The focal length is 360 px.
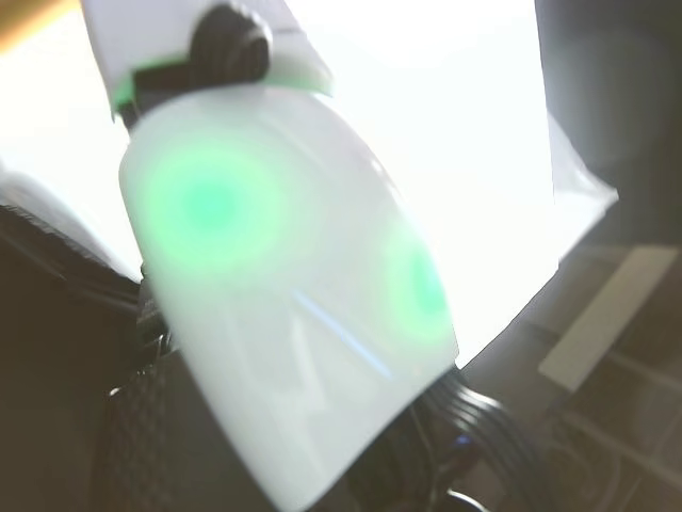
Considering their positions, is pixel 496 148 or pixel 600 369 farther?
pixel 600 369

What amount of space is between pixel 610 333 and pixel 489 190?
5.067 ft

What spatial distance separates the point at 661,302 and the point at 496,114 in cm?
175.4

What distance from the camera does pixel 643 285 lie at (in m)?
1.659

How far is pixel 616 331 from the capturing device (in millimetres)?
1609

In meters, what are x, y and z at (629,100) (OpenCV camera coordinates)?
(0.390, -0.264, 0.486)

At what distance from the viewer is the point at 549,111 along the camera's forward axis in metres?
0.513

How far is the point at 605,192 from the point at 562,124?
157 millimetres

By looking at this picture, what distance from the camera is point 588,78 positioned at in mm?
475

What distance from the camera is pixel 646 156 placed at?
1.783 ft

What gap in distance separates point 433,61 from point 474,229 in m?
0.228

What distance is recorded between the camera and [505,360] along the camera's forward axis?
171.0cm

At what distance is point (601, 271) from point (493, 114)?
1680 millimetres

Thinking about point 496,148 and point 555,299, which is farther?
point 555,299

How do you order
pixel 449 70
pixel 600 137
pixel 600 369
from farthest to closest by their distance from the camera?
1. pixel 600 369
2. pixel 600 137
3. pixel 449 70

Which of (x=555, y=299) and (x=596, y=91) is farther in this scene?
(x=555, y=299)

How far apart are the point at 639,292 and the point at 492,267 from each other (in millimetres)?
1584

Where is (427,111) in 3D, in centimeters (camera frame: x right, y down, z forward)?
(8.2, -19.6, 39.2)

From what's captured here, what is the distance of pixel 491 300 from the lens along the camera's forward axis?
593 millimetres

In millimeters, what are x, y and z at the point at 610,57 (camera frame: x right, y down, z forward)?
(337, -304, 453)

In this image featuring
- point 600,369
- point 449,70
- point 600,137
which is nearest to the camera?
point 449,70

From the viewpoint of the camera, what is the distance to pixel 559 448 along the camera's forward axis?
152.2 centimetres

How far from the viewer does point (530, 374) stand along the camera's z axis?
1652 mm
